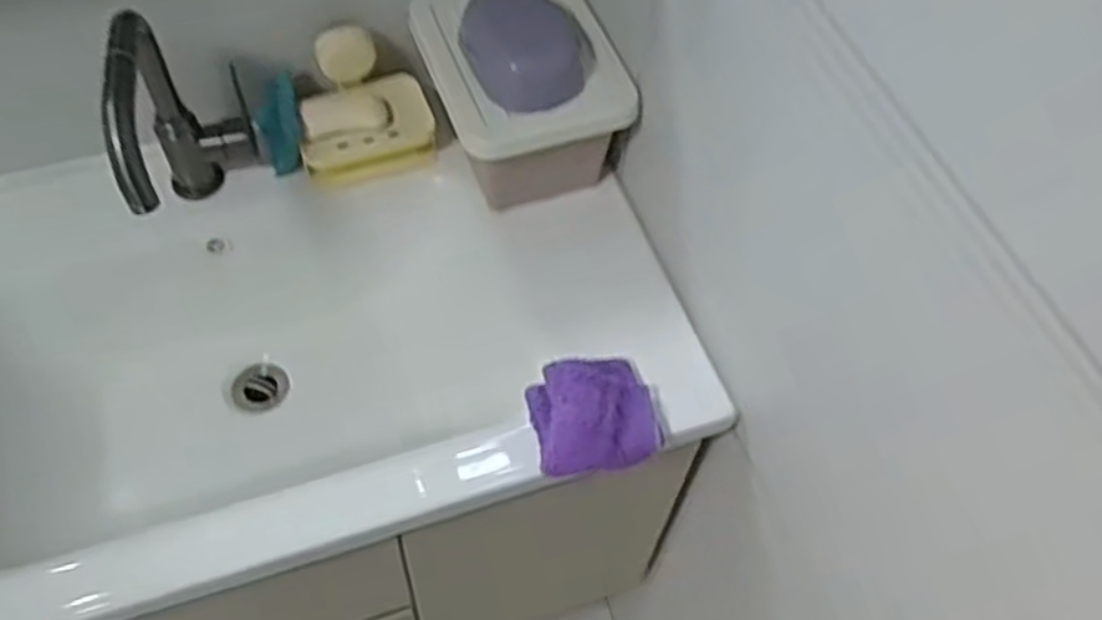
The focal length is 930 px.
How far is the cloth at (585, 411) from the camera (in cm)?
78.1
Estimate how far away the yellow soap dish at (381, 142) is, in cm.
92.5
